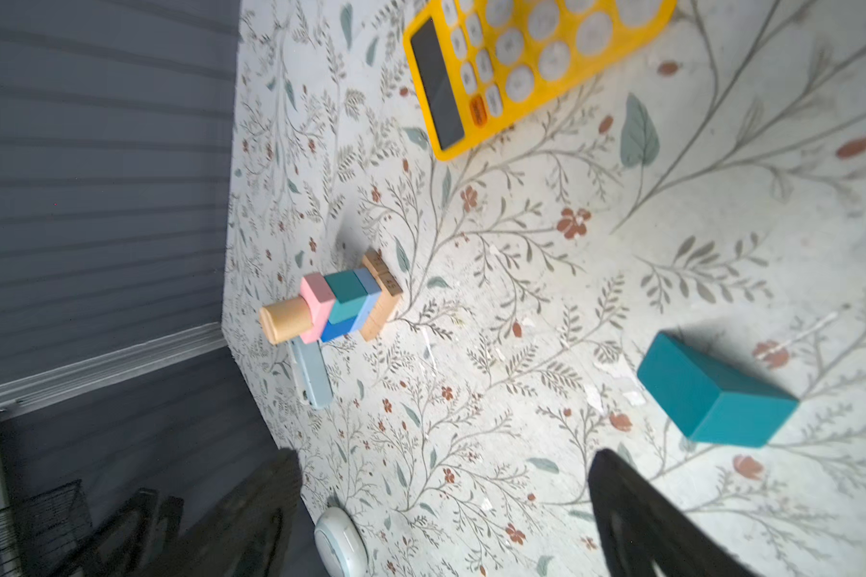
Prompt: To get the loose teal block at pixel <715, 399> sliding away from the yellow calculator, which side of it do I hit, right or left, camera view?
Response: left

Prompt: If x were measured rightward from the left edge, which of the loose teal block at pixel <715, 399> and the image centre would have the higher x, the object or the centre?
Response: the object

